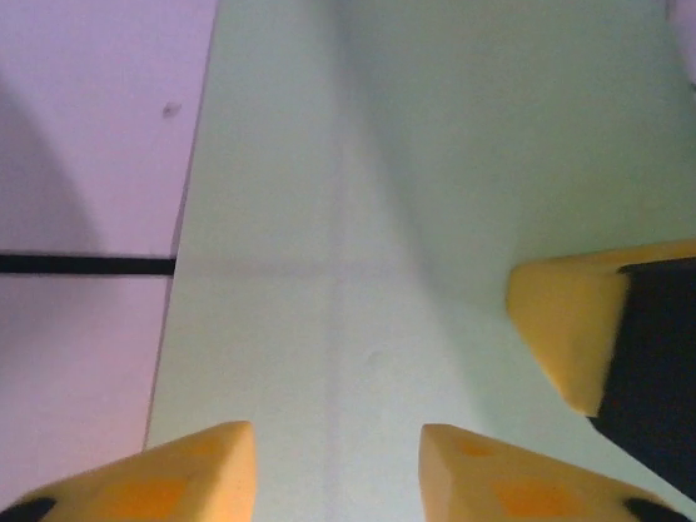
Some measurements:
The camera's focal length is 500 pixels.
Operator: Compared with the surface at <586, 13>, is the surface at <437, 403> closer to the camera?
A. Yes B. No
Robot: A. Yes
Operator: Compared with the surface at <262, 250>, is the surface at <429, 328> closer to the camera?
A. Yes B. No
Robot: B. No
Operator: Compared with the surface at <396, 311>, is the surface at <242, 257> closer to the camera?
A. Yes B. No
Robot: A. Yes
